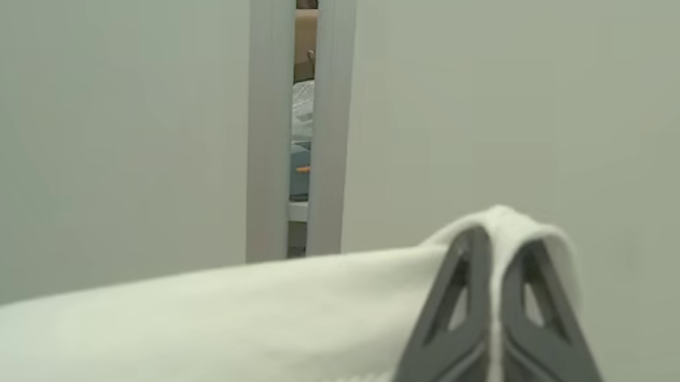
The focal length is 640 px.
> How far is it from pixel (35, 129) over to pixel (65, 278) (centimeters)? Leave out the unit.
13.9
> How far from the camera would you say pixel (208, 44) is (centimeters)? Leave out the unit.
58.7
> What's the distance to pixel (659, 316) from the camera position (centimeters)? Leave out the unit.
61.3
> If I'm looking through this camera, how far away is pixel (238, 33) (centimeters)? Leave out the unit.
58.3
> Measure pixel (238, 33) to pixel (270, 214), straight line. In centimeters, please. Leave out the unit.
16.4
